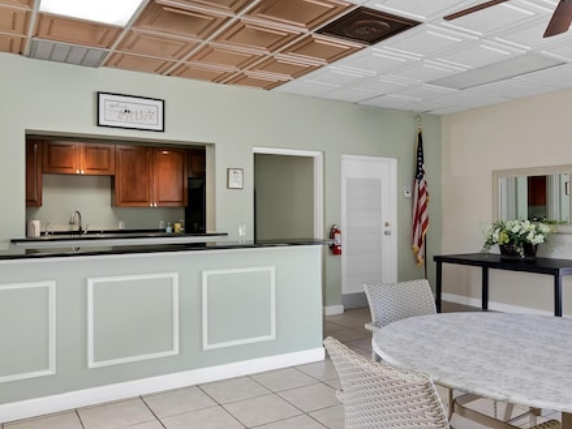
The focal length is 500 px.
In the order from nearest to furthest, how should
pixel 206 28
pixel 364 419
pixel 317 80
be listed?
pixel 364 419
pixel 206 28
pixel 317 80

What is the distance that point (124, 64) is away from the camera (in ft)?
15.8

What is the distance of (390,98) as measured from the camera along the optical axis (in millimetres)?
6165

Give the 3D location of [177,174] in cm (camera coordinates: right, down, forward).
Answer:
(-161, -61, 741)

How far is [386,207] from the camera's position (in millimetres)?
6955

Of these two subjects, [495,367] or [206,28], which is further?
[206,28]

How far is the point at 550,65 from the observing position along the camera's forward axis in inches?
187

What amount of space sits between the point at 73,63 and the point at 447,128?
5.06 m

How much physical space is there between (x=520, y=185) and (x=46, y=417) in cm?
562

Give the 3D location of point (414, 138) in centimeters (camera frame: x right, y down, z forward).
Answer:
(185, -108, 707)

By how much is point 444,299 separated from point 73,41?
18.9ft

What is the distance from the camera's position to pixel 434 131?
7.26 metres

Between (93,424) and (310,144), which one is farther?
(310,144)

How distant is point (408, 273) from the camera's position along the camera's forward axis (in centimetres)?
710

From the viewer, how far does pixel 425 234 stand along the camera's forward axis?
23.0 ft

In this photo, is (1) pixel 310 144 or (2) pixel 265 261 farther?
(1) pixel 310 144

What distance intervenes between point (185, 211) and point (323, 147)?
8.59 ft

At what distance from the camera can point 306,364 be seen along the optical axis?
13.9 feet

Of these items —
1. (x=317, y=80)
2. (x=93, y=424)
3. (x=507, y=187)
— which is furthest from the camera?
(x=507, y=187)

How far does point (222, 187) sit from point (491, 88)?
329 centimetres

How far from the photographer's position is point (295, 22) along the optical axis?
3756mm

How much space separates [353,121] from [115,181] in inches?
137

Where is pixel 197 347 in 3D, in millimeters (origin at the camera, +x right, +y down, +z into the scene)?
(-671, 1006, 3789)
